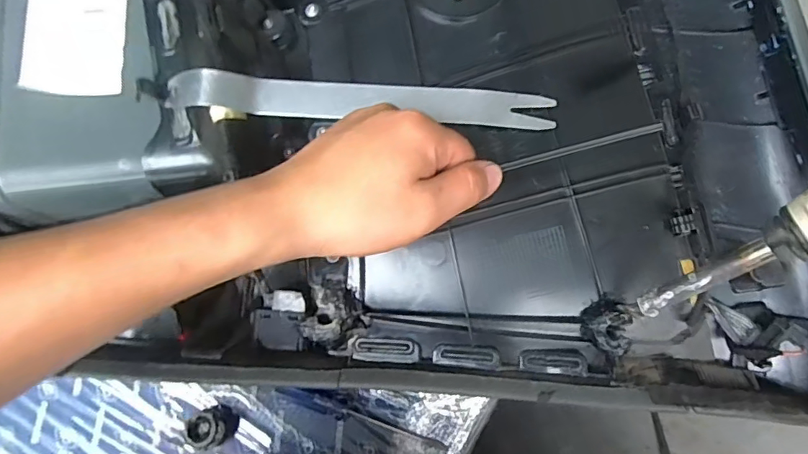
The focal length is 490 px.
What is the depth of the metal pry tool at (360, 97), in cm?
30.2
